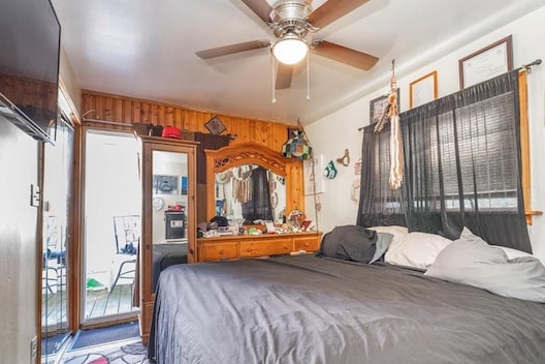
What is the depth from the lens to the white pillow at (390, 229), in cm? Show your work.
Edges: (368, 228), (407, 228)
Physical size across the view ≈ 34.8 cm
Size in the image = 407 - 368 = 39 px
Focal length ≈ 280 px
Depth = focal length × physical size / size in the image = 280 × 34.8 / 39 = 249.8 cm
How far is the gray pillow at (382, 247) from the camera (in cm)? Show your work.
Edges: (378, 231), (371, 264)
Physical size across the view ≈ 27.9 cm
Size in the image = √((378 - 371)² + (264 - 231)²) = 34 px
Depth = focal length × physical size / size in the image = 280 × 27.9 / 34 = 229.8 cm
